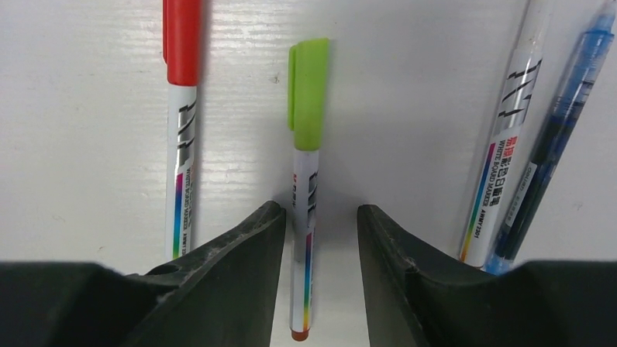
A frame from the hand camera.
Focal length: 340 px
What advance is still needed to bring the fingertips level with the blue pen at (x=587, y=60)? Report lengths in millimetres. 29 mm ahead.
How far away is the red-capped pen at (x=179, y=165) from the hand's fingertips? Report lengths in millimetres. 62 mm, roughly.
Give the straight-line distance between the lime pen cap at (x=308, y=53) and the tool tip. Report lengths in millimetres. 67 mm in a straight line.
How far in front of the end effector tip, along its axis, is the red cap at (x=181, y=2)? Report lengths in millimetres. 34 mm more.
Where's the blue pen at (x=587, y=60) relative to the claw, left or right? I'm going with right.
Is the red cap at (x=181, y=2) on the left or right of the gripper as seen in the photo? The answer is left.
